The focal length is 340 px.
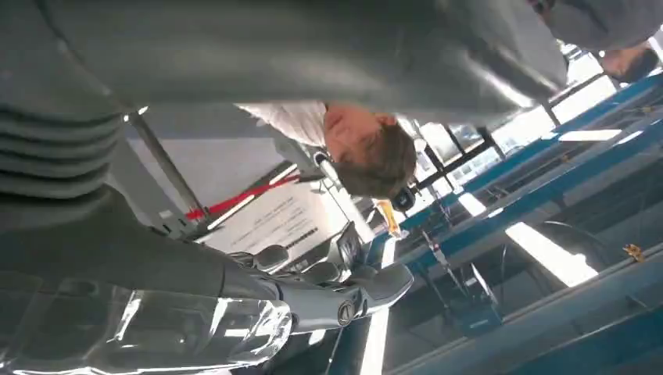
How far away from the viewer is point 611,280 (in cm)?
199.7

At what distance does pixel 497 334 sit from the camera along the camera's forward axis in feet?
7.018

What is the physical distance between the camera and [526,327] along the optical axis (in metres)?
2.103

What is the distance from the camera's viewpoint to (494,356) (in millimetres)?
2159

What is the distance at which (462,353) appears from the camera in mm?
2200

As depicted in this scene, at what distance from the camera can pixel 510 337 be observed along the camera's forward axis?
2.126 meters
